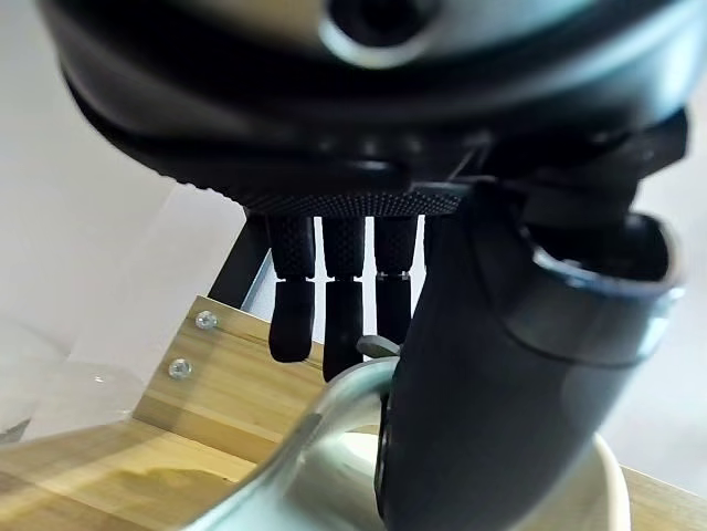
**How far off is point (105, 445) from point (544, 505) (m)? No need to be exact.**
It's about 0.17 meters.

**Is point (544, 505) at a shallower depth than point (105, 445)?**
Yep.

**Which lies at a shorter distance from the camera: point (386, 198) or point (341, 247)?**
That would be point (386, 198).

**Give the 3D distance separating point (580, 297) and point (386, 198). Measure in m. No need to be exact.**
They're about 0.04 meters apart.

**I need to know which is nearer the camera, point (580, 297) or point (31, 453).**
Should be point (580, 297).

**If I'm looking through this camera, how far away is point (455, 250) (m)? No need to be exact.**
It's about 0.05 meters away.

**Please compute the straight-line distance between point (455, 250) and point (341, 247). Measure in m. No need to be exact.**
I get 0.08 meters.

